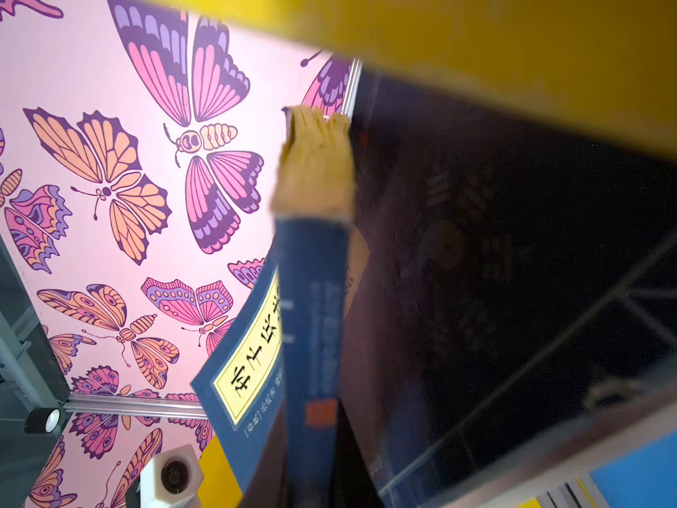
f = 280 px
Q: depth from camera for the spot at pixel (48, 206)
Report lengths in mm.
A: approximately 411 mm
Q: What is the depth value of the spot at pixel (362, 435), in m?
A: approximately 0.131 m
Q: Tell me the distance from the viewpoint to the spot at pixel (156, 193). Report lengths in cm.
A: approximately 42.3 cm
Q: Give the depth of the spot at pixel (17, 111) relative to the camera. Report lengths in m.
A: approximately 0.332 m
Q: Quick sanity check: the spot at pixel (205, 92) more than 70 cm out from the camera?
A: no
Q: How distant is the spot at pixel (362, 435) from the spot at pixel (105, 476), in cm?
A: approximately 86.4 cm
